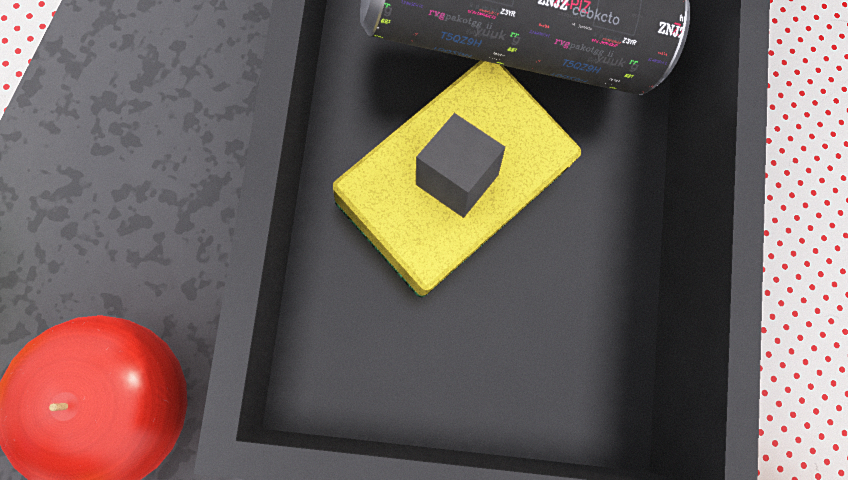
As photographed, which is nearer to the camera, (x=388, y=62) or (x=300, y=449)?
(x=300, y=449)

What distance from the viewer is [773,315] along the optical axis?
365 mm

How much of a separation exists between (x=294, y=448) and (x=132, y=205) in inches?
6.01

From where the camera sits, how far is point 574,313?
13.91 inches

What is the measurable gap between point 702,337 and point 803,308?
0.094 metres

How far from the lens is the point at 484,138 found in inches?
11.94

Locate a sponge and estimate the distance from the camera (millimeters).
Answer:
(423, 220), 324 millimeters

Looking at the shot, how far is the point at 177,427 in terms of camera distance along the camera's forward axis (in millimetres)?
297

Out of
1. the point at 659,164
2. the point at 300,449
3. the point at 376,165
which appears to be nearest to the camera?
the point at 300,449

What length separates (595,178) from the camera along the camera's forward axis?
367 millimetres

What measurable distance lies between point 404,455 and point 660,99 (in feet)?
0.716

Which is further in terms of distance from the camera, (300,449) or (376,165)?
(376,165)

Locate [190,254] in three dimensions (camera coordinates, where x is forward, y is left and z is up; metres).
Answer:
(0.347, 0.107, -0.007)

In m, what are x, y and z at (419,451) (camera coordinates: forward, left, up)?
(0.308, 0.002, -0.086)

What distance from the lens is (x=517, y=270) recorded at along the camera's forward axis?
0.355 meters

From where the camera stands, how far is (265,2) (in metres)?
0.373

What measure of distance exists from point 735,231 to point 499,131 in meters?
0.107

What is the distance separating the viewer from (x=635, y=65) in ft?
1.049
